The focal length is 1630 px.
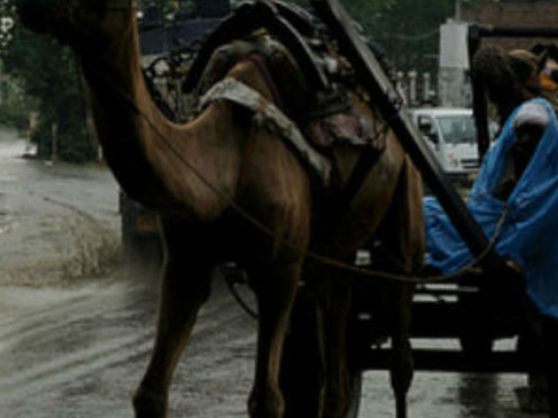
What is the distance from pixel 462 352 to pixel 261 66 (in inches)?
98.2

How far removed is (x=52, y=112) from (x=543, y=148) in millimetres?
57934

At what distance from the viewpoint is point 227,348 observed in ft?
45.5

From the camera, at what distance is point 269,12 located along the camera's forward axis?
7.96 metres

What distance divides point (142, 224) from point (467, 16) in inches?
1848

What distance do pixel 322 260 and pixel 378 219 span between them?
861mm

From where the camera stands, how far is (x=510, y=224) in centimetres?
893

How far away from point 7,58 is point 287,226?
192ft

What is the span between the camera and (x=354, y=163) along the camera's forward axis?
816 centimetres

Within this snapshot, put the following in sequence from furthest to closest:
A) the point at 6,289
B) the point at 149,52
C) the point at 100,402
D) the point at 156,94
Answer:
the point at 149,52, the point at 6,289, the point at 100,402, the point at 156,94

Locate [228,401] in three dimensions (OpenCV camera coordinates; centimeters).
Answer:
(-34, 132, 1110)

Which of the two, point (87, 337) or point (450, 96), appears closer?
point (87, 337)

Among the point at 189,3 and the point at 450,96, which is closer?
the point at 189,3

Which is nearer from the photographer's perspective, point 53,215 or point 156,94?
point 156,94

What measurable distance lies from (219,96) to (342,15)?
0.96 m

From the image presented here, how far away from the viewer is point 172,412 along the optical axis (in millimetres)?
10662

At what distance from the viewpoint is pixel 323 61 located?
26.4 ft

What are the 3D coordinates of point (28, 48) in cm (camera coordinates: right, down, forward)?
(-982, -630, 6359)

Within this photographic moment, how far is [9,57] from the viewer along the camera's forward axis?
64290 millimetres

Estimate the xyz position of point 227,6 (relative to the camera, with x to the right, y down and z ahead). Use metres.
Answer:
(-0.79, -3.13, 25.10)

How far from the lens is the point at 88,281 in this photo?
66.8 feet

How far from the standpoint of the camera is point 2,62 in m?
65.1

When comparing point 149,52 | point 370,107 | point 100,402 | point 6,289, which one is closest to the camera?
point 370,107
